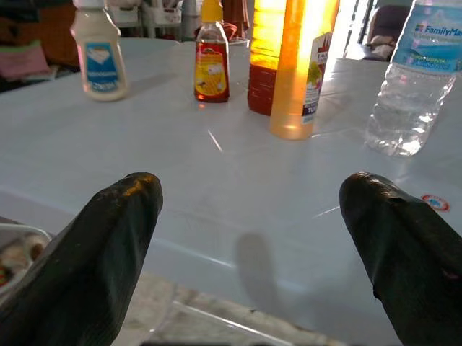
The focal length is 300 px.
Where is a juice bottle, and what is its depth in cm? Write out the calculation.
Position in the image: (307, 35)
Edges: (278, 64), (324, 71)
Size in the image = √((324 − 278)² + (71 − 64)²) = 47 px
Real size ≈ 4.9 cm
Depth = focal length × real size ÷ size in the image = 300 × 4.9 ÷ 47 = 31.3 cm
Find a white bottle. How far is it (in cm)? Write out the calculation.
Position in the image: (94, 30)
Edges: (79, 52), (119, 46)
Size in the image = √((119 − 79)² + (52 − 46)²) = 40 px
Real size ≈ 5.3 cm
Depth = focal length × real size ÷ size in the image = 300 × 5.3 ÷ 40 = 39.8 cm
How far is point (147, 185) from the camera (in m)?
0.092
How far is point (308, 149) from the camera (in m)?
0.344
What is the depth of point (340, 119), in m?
0.424
